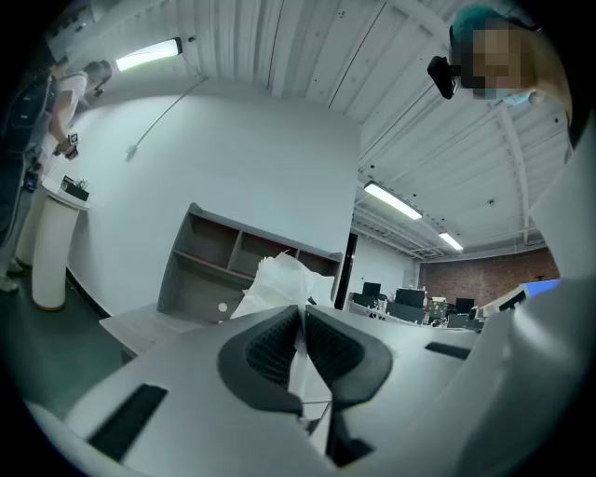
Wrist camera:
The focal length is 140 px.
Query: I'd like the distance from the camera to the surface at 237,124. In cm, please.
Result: Around 89.0 centimeters.
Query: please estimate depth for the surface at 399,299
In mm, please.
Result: Around 2076 millimeters.
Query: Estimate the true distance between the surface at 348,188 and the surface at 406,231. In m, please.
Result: Around 3.458 meters.
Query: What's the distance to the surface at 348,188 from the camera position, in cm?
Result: Around 103.5 centimeters.
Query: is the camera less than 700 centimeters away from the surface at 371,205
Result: Yes.
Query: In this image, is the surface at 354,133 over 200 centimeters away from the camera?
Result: No.
